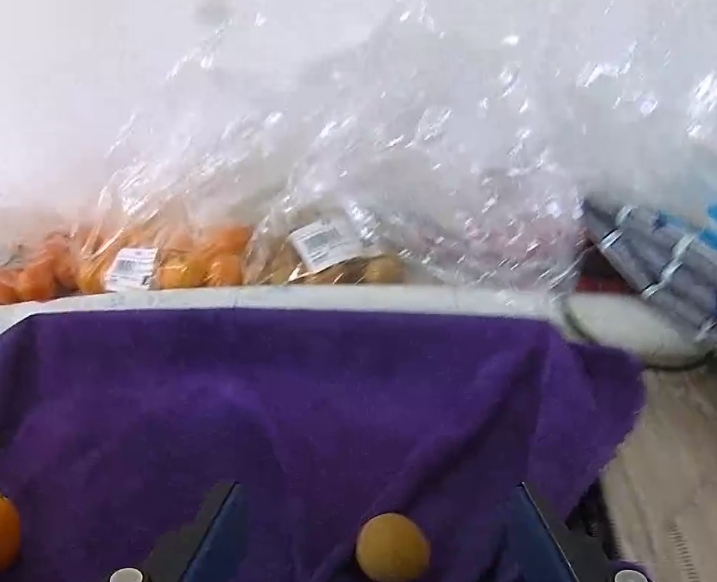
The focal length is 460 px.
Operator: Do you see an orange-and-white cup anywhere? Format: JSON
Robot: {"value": false}
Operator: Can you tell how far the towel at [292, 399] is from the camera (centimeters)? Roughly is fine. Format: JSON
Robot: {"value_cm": 22}
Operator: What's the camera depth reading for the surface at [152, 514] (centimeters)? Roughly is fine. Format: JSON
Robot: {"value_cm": 17}
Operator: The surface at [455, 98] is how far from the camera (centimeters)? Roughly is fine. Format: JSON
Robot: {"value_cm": 28}
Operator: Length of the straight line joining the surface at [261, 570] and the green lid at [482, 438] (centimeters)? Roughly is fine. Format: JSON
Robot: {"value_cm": null}
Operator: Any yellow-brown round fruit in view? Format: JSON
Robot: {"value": true}
